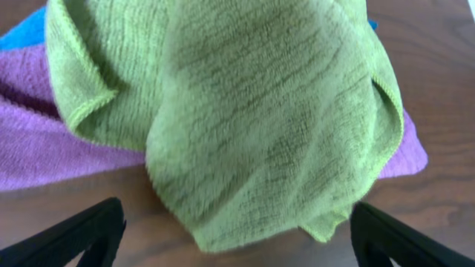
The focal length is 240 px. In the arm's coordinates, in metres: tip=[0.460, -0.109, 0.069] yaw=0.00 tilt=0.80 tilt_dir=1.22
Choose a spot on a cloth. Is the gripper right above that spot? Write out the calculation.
Cloth: pixel (260, 111)
Spot straight below the gripper: (197, 216)
Gap right in the picture ~ 0.011 m
Gap up in the picture ~ 0.047 m
Picture right, in the arm's axes = (cos(yaw), sin(yaw)) = (cos(0.00), sin(0.00)) = (1.000, 0.000)
Picture up, in the arm's axes = (-sin(yaw), cos(yaw)) = (0.000, 1.000)
Move = gap right * picture right + gap up * picture up = 0.011 * (1.000, 0.000) + 0.047 * (0.000, 1.000) = (0.011, 0.047) m
Target = tip + move = (0.460, -0.109) + (0.011, 0.047) = (0.471, -0.062) m
Length of the move = sqrt(0.011**2 + 0.047**2) = 0.048 m
Lined up (within 0.02 m)? 0.048 >= 0.02, so no
